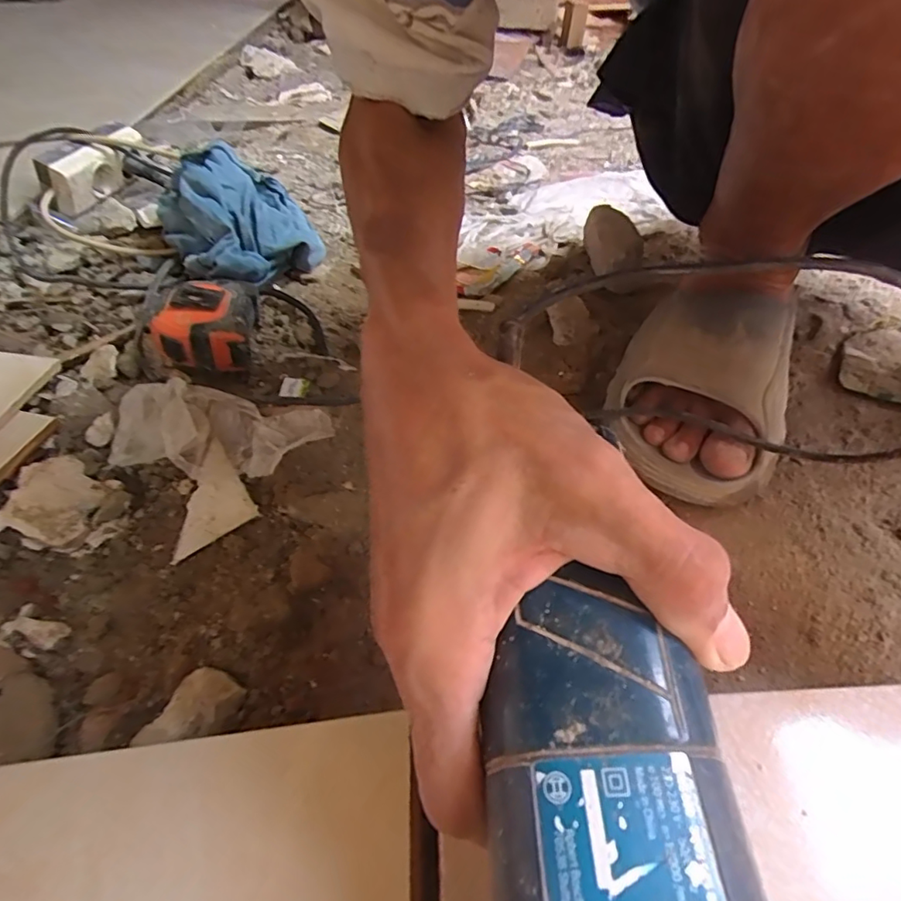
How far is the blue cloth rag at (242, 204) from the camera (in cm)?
56.2
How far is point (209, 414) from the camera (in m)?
0.358
